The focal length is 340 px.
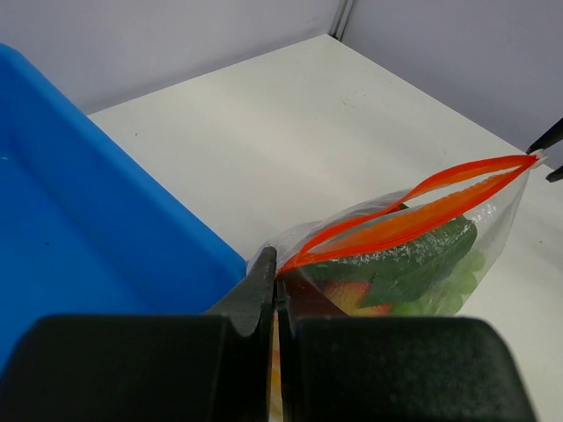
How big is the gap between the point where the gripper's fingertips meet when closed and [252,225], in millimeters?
281

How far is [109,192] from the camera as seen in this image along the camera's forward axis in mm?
304

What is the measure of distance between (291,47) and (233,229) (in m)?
0.529

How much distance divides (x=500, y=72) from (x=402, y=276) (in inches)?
29.63

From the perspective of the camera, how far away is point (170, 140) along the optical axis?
0.488 m

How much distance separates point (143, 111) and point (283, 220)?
0.899 feet

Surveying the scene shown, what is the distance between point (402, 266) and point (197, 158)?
1.179 feet

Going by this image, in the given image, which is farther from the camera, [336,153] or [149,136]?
[336,153]

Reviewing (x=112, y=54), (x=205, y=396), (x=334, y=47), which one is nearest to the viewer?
(x=205, y=396)

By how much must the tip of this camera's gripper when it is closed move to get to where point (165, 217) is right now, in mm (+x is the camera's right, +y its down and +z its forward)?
(-89, -17, 116)

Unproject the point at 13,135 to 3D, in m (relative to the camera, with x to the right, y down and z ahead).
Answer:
(-0.303, -0.088, 0.381)

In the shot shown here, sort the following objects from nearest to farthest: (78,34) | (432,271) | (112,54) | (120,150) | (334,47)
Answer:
(432,271) < (120,150) < (78,34) < (112,54) < (334,47)

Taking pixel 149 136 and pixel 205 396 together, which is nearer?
pixel 205 396

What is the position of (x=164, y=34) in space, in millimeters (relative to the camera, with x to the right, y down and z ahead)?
(-178, -269, 509)

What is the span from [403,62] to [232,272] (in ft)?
2.629

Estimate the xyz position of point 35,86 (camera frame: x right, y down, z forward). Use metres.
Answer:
(-0.230, -0.119, 0.316)

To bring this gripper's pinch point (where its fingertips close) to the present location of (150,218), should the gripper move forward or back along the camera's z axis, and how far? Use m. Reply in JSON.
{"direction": "forward", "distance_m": 0.129}

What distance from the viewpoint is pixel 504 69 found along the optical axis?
721 millimetres

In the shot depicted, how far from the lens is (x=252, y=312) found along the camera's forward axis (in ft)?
0.263

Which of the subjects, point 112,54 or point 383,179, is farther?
point 383,179

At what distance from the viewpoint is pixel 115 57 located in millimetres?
472

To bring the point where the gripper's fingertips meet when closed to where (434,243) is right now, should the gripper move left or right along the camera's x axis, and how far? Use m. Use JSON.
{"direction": "right", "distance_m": 0.089}

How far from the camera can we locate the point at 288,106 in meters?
0.611

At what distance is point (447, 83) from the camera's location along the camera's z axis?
0.802 m

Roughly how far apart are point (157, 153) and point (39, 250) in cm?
18.8

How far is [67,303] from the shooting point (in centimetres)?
31.7

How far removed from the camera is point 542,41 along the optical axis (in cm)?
66.5
